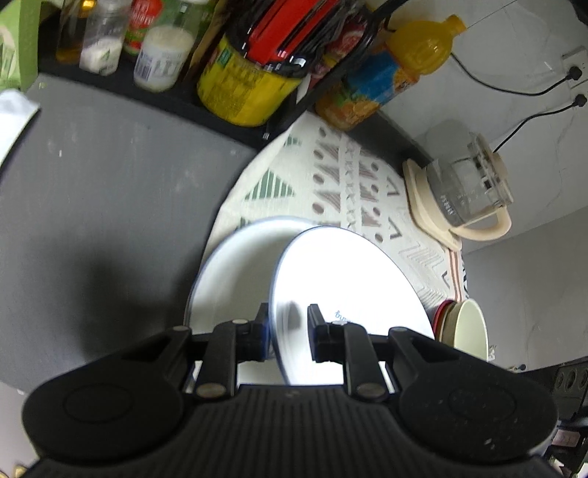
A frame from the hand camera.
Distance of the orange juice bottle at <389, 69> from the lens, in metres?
roughly 0.312 metres

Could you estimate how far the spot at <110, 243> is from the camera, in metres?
roughly 0.193 metres

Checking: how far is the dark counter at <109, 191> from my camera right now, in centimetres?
roughly 20.3 centimetres

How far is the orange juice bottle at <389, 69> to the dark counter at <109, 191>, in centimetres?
roughly 38.0 centimetres

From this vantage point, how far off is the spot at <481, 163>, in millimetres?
roughly 391 millimetres

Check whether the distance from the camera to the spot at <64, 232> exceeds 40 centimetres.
no

